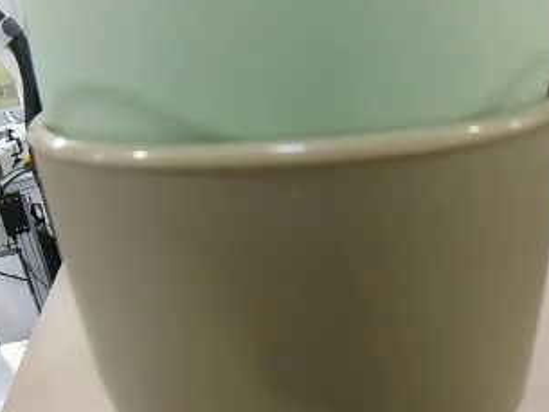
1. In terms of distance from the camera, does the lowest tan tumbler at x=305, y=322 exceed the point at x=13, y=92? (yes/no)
No
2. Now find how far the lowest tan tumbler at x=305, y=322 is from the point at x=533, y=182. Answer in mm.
30 millimetres
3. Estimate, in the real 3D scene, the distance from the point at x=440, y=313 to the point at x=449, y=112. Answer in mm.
22 millimetres
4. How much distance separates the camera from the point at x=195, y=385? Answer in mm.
75 millimetres
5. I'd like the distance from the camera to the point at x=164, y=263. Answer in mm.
68 millimetres
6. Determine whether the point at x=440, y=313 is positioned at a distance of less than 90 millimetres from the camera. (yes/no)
Yes
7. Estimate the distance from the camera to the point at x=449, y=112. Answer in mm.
64 millimetres
